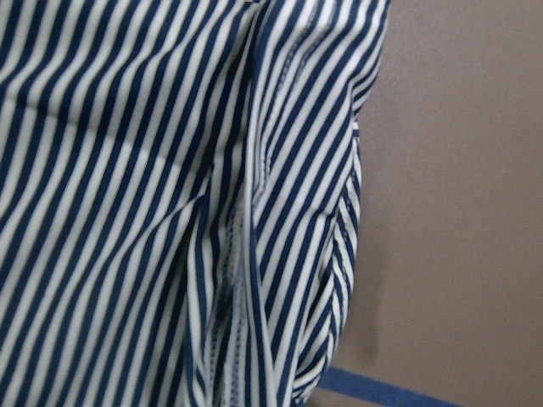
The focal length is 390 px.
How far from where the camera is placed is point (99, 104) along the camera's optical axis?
134 millimetres

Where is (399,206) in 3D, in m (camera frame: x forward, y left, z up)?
(0.176, -0.057, -0.002)

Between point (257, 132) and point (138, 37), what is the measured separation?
0.054m

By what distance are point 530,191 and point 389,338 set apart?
109 millimetres

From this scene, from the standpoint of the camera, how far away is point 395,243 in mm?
175

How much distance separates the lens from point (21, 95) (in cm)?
12.8

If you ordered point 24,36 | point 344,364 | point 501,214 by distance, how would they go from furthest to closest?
point 501,214 → point 344,364 → point 24,36

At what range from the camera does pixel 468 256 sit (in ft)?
0.618

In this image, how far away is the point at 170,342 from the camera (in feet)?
0.464

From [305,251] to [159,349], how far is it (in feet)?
0.210

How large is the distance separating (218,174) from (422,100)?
103 mm

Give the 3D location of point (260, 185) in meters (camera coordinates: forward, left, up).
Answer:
(0.145, 0.005, 0.006)

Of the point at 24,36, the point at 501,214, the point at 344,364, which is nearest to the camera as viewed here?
the point at 24,36

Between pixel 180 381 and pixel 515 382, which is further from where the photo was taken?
pixel 515 382

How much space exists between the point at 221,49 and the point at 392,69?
7.8 cm

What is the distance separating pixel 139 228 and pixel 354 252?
0.282 ft

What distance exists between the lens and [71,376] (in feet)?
0.433

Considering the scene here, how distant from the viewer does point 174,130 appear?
143mm

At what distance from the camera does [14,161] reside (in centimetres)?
12.9

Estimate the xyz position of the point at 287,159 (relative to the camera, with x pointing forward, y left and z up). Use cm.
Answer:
(15.0, -0.6, 1.6)

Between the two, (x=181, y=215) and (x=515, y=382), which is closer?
(x=181, y=215)

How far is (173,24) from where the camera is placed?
144mm

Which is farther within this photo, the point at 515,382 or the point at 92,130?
the point at 515,382
